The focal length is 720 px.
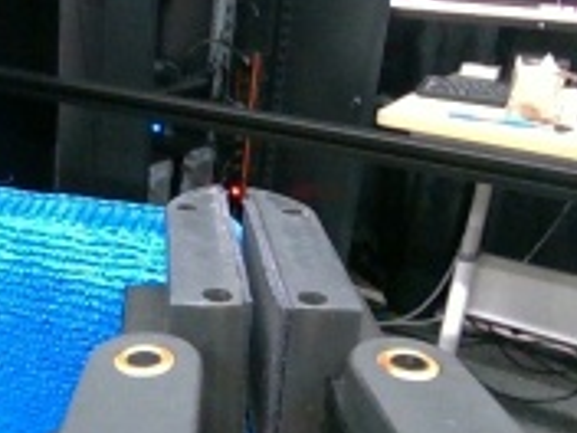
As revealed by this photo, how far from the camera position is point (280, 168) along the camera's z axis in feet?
6.470

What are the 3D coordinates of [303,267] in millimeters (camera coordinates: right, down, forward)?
(1, 6, 89)

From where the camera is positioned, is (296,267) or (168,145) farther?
(168,145)

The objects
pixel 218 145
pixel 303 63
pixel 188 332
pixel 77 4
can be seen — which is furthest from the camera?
pixel 218 145

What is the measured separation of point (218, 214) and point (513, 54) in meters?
1.787

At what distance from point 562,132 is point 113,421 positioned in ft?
3.794

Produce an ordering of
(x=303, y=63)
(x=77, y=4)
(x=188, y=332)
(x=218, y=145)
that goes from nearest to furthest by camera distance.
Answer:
1. (x=188, y=332)
2. (x=77, y=4)
3. (x=303, y=63)
4. (x=218, y=145)

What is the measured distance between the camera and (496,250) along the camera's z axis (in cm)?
184.4

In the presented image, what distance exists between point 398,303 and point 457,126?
100.8 cm

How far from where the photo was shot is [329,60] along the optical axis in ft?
5.386

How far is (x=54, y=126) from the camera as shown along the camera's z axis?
57.18 inches

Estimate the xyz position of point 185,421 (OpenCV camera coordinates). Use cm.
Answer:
(-0.9, 1.8, 6.2)

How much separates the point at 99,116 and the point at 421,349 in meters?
1.427

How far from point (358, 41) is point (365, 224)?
0.671 metres

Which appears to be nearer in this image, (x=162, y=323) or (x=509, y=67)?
(x=162, y=323)

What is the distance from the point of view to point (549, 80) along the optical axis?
1.152m

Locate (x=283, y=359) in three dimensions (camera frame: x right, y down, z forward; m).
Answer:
(-0.001, 0.016, 0.080)

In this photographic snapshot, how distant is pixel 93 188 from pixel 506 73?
0.880 meters

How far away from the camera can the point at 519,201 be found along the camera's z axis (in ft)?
5.862

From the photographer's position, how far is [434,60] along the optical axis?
75.01 inches

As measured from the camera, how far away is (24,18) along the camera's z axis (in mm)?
1430

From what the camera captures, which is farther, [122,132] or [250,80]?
[250,80]

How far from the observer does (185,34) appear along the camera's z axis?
1854 mm
